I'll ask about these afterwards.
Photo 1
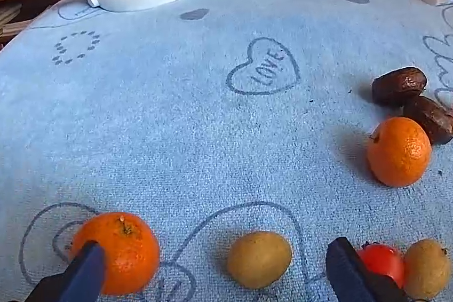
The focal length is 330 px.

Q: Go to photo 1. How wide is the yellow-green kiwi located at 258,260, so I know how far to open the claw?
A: 2.8 cm
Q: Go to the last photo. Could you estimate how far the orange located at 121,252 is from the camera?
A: 12.4 cm
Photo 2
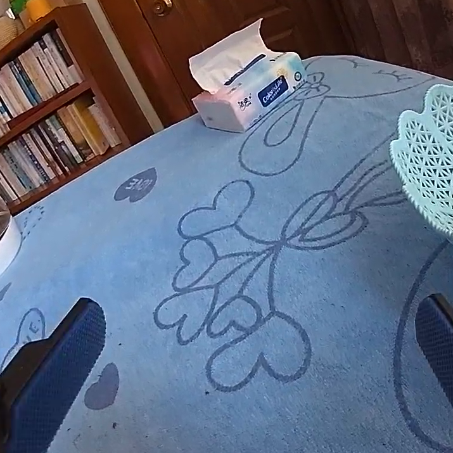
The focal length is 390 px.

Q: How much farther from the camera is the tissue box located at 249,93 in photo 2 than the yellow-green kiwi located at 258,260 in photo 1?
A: 33.0 cm
